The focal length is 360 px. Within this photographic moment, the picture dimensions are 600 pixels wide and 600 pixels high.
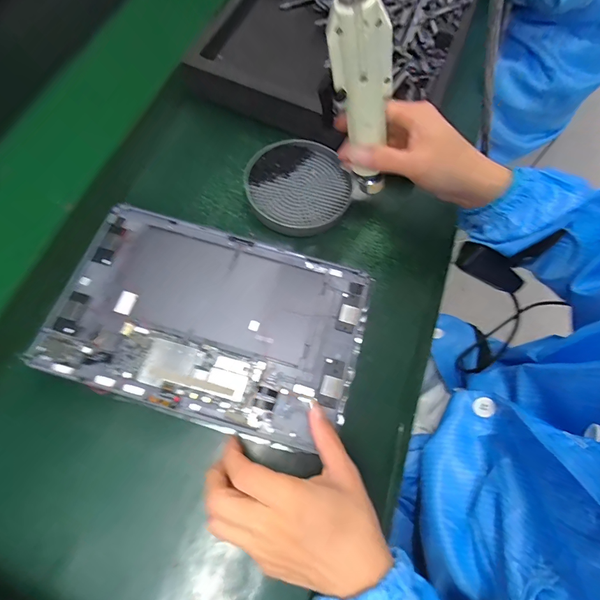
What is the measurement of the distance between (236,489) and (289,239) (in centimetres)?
23.9

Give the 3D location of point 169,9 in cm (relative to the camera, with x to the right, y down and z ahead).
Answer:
(-19.4, -43.1, 54.5)

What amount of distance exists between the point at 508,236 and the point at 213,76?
1.169ft

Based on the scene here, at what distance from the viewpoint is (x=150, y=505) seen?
292 millimetres

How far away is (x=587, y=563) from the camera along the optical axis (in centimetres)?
20.0

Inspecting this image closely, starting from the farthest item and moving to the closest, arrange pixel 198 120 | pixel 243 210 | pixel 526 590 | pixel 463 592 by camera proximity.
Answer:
pixel 198 120
pixel 243 210
pixel 463 592
pixel 526 590

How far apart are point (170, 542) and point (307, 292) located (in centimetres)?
23.3

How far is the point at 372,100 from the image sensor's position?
11.15 inches

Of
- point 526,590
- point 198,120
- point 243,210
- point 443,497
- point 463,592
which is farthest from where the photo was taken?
point 198,120

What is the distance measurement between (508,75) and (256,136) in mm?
580

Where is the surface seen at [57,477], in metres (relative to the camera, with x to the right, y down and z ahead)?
(-0.193, 0.142, 0.289)

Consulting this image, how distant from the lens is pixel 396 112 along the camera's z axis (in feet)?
1.02

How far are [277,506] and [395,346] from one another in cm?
17.6

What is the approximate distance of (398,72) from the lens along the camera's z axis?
44.2cm

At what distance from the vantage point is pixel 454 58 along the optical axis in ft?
1.57

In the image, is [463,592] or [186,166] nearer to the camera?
[463,592]

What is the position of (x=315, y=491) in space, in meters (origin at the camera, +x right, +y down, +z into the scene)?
(0.011, 0.129, 0.242)

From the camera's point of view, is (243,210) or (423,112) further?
(243,210)

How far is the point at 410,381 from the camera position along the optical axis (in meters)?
0.34

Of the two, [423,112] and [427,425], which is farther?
[427,425]

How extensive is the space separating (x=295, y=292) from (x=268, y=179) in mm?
145

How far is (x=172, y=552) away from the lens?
0.925 ft

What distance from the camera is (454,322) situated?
22.93 inches
